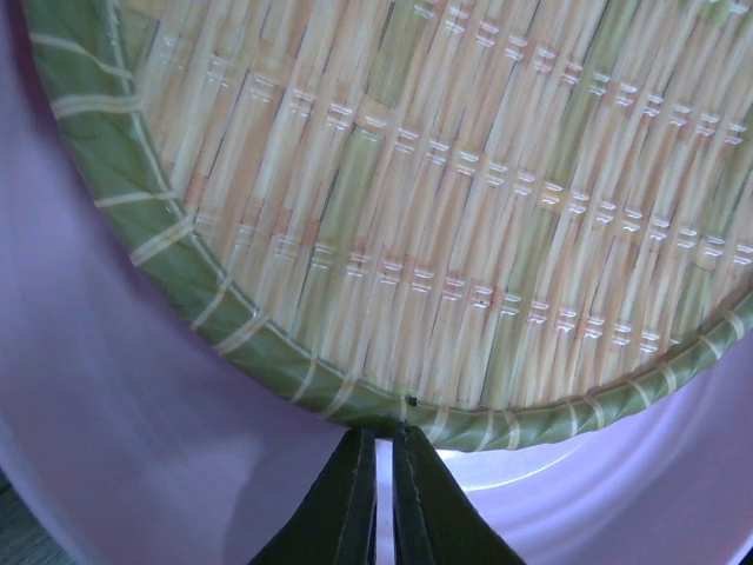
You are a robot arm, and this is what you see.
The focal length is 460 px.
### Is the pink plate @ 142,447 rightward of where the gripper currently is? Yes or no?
No

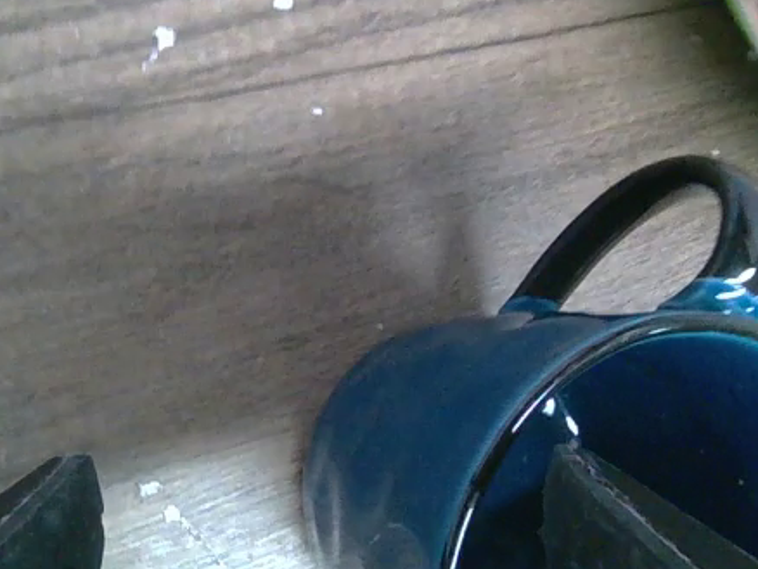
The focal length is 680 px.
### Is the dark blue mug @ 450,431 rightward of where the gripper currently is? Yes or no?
Yes

